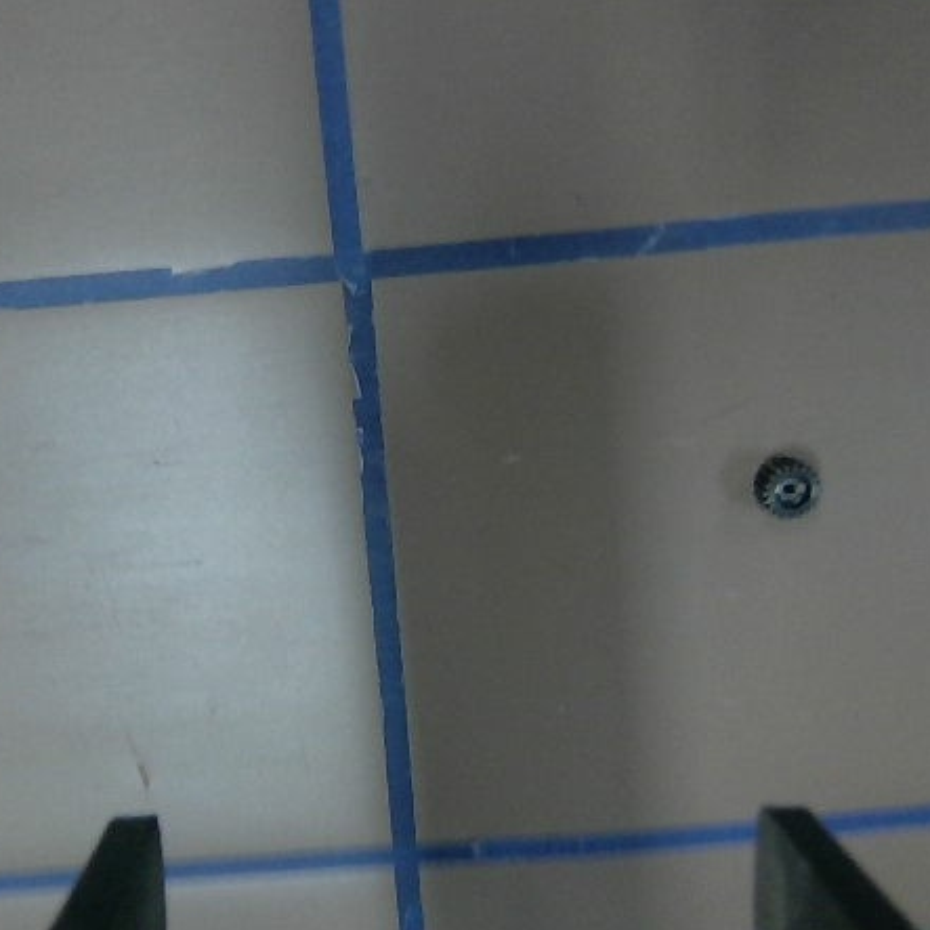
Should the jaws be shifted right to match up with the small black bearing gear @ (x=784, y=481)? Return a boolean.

true

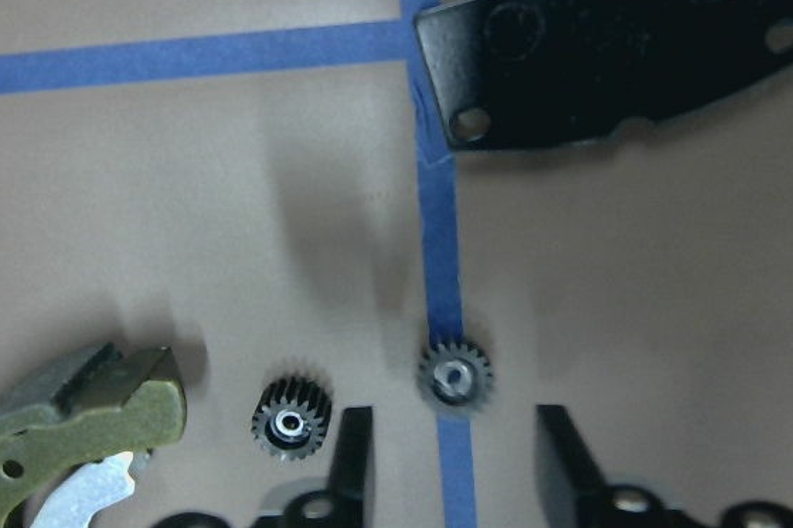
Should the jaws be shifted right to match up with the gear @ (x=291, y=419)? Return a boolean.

false

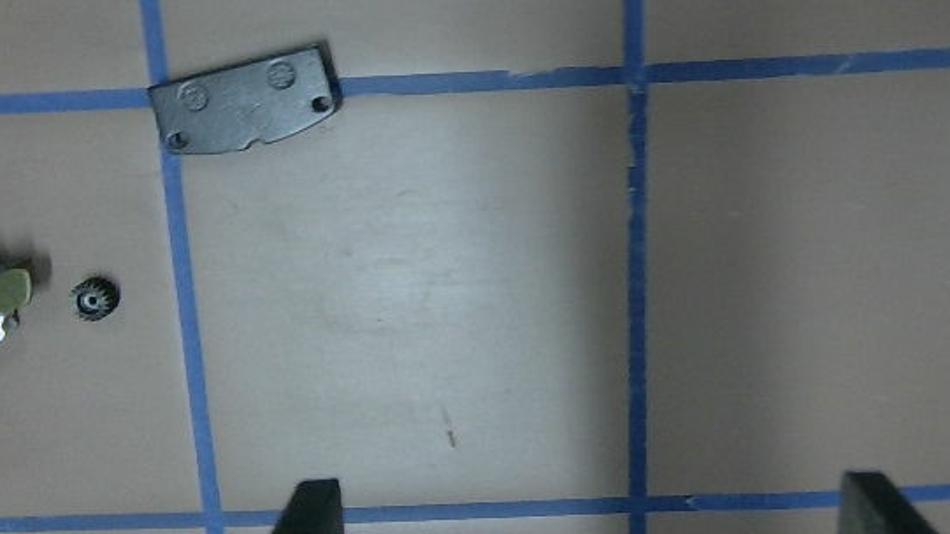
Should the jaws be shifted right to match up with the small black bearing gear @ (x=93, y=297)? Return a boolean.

false

